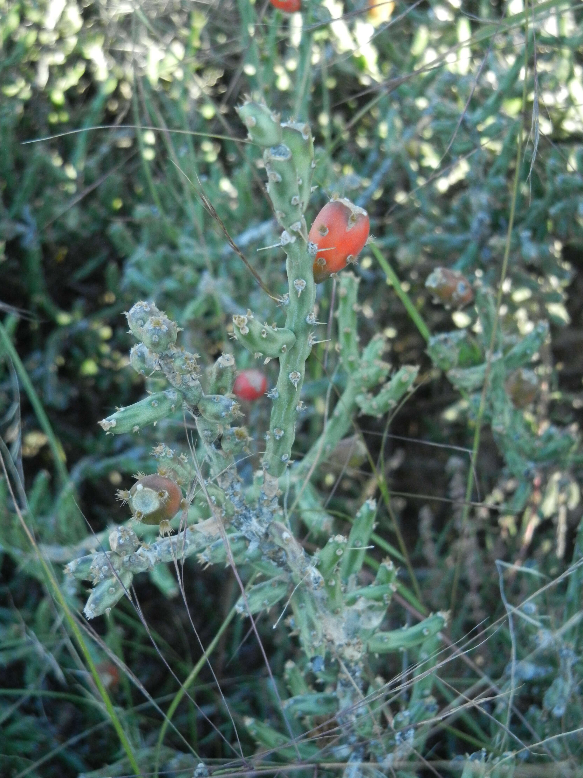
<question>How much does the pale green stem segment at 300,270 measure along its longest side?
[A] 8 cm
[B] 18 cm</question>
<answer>[A] 8 cm</answer>
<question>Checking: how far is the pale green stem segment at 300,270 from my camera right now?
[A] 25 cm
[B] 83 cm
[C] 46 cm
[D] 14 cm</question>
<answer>[A] 25 cm</answer>
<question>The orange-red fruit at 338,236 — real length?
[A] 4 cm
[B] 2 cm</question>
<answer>[B] 2 cm</answer>
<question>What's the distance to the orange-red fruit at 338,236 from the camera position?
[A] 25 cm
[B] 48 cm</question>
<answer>[A] 25 cm</answer>
